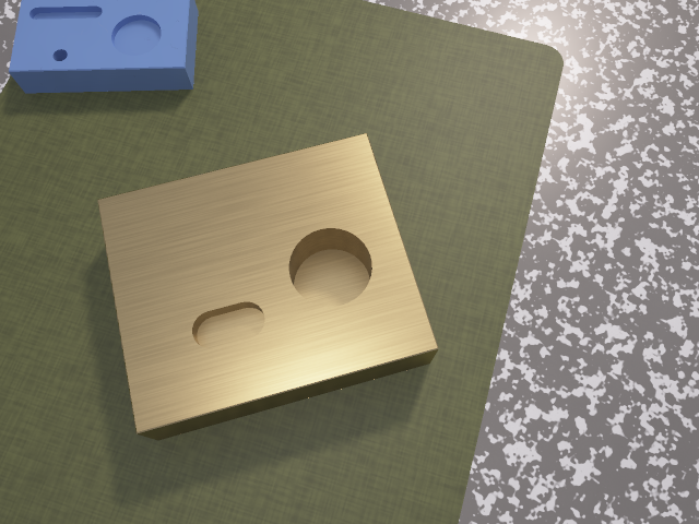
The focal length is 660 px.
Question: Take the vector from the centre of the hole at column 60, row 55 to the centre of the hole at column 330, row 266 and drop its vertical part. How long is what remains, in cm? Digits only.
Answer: 18.4

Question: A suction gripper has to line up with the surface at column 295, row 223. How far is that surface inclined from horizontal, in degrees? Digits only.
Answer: 0

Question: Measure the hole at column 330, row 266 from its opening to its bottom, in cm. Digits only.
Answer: 2.6

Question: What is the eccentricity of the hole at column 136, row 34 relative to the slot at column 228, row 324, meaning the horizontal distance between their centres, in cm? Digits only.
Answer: 16.9

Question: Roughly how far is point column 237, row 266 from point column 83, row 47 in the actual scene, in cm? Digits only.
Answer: 15.3

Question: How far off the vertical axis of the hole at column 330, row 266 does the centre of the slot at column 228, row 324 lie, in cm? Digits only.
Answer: 5.0

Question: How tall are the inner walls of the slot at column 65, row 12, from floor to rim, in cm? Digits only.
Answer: 0.4

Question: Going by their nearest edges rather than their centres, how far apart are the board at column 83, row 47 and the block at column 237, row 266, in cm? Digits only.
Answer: 6.9

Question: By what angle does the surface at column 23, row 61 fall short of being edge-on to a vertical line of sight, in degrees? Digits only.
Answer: 90

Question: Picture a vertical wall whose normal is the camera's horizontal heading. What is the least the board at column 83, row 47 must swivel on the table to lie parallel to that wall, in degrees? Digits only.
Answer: 2

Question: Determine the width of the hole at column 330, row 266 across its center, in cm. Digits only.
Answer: 3.6

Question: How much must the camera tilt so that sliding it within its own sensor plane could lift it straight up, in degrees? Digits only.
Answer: 70

